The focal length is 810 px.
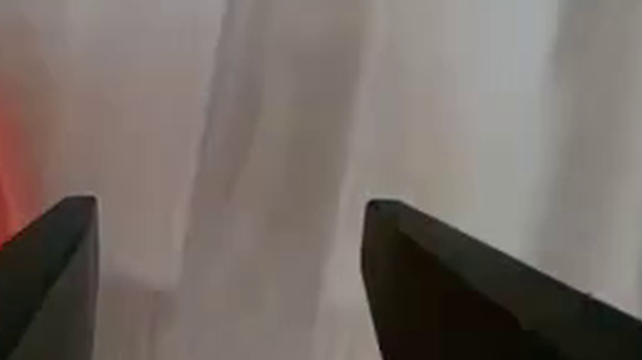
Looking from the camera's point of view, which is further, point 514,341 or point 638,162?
point 638,162

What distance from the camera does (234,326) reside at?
0.25 metres

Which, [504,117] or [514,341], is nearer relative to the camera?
[514,341]

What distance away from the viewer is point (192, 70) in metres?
0.24

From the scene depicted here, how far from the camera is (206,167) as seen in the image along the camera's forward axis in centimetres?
24.1

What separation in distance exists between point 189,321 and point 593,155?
12.6 centimetres

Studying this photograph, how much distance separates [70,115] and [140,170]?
0.089 feet

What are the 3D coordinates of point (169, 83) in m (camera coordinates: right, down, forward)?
(-0.045, -0.029, 0.238)

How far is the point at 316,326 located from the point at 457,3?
0.10 metres

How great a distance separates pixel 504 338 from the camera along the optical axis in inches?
3.08

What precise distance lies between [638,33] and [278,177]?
0.11 metres

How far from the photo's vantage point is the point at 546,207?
248 millimetres

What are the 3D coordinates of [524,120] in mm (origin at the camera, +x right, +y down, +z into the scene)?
(56, -18, 245)

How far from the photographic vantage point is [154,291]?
24.4 cm

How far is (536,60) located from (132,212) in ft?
0.41

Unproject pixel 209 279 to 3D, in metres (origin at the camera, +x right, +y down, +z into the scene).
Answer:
(-0.034, 0.030, 0.245)

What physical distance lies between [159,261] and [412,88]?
0.09 m

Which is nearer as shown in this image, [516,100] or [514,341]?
[514,341]

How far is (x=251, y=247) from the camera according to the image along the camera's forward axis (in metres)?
0.24

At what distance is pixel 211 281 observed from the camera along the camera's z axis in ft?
0.80

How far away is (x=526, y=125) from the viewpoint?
0.24 m
